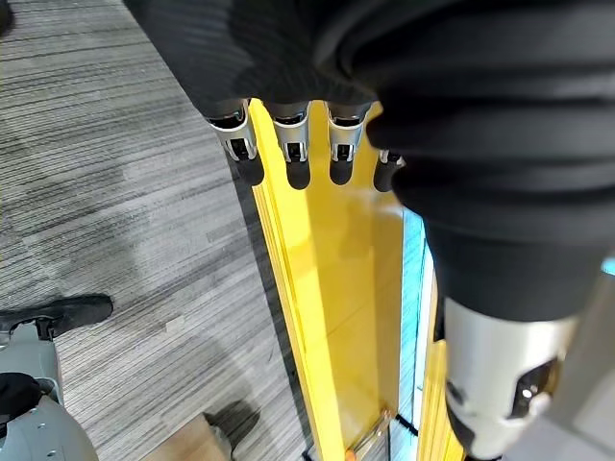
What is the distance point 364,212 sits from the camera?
74.3cm

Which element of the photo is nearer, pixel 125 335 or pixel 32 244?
pixel 32 244

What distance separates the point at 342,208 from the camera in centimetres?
69.1

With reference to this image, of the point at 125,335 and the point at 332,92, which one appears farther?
the point at 125,335

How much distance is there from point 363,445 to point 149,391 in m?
0.785

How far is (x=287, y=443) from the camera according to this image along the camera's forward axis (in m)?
1.158

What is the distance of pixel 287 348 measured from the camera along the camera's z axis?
1.005 metres

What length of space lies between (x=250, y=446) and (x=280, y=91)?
3.945 ft

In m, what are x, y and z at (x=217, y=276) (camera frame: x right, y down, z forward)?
(-0.244, 0.072, 0.762)

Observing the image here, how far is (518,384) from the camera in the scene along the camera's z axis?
0.064 metres

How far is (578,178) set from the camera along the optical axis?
4.5 centimetres

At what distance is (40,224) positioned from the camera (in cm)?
52.2

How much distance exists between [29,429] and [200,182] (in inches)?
20.29

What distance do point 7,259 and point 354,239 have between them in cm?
66.4

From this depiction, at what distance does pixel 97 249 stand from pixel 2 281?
0.478ft

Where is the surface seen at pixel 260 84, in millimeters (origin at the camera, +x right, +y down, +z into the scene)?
(-14, -43, 80)

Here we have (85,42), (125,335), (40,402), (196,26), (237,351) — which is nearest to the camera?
(196,26)

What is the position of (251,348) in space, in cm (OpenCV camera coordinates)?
(-18.8, 30.1, 90.2)

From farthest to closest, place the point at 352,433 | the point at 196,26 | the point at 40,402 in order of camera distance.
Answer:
the point at 352,433, the point at 40,402, the point at 196,26

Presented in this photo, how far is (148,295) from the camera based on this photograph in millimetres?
666

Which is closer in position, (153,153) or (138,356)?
(153,153)

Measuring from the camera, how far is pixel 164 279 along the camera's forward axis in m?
0.680
